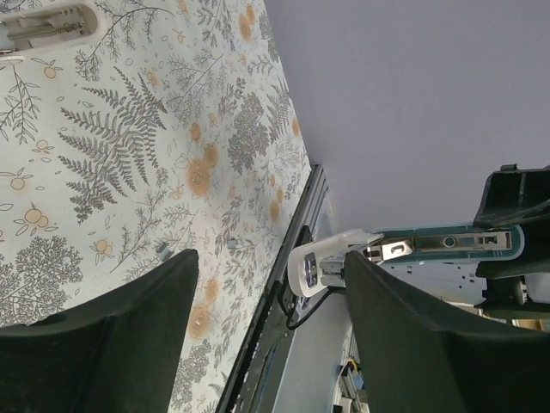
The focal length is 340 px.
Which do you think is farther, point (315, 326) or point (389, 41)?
point (315, 326)

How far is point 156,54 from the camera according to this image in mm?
350

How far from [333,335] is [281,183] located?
51.4 cm

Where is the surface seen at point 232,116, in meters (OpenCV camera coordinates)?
(-0.064, -0.137, 0.484)

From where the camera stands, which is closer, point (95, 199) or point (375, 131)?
point (95, 199)

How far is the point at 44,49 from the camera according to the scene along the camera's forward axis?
21.2cm

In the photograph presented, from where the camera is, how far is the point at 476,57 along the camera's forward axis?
616 mm

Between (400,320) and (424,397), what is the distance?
0.016 meters

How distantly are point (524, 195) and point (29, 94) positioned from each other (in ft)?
1.210

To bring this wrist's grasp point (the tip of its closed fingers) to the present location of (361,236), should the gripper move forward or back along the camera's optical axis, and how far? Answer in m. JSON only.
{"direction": "forward", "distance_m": 0.104}

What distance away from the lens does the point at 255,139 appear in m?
0.548

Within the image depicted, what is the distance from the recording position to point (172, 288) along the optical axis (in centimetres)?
10.8

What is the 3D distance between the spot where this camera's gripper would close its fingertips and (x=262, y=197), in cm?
41.6

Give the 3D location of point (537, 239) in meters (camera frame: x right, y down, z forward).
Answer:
(0.192, 0.021, 0.244)

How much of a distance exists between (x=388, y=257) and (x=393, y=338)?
0.156 meters

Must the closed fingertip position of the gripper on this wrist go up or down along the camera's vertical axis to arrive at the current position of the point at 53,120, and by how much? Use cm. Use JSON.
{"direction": "up", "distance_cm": 8.7}

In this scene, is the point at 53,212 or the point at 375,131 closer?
the point at 53,212

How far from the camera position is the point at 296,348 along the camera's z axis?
2.232 ft

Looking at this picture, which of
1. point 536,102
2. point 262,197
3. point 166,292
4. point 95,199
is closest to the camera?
point 166,292

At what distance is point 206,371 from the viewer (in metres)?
0.407

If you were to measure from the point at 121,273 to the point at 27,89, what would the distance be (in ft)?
0.526

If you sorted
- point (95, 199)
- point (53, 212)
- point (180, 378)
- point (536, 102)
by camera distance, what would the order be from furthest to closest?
point (536, 102)
point (180, 378)
point (95, 199)
point (53, 212)

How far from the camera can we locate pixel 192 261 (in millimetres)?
136

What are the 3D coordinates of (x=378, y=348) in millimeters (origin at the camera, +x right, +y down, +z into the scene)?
(29, 39, 94)

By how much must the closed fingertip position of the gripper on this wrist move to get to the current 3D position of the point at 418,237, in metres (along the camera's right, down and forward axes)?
(0.106, 0.001, 0.090)

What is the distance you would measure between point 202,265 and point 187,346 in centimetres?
9.3

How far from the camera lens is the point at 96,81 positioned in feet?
0.929
